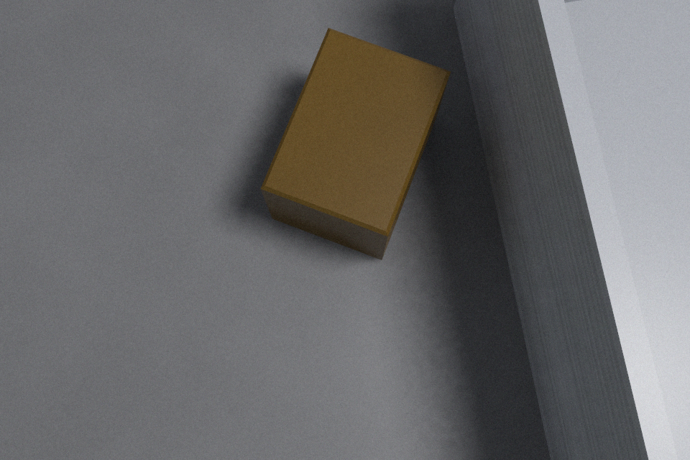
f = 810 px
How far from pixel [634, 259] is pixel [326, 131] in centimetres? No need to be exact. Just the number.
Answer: 9
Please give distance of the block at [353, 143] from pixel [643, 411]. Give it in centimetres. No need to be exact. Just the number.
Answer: 9
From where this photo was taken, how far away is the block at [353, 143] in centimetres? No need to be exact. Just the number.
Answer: 20
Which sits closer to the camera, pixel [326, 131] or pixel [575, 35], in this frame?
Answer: pixel [326, 131]
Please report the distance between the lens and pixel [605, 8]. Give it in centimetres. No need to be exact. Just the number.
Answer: 24
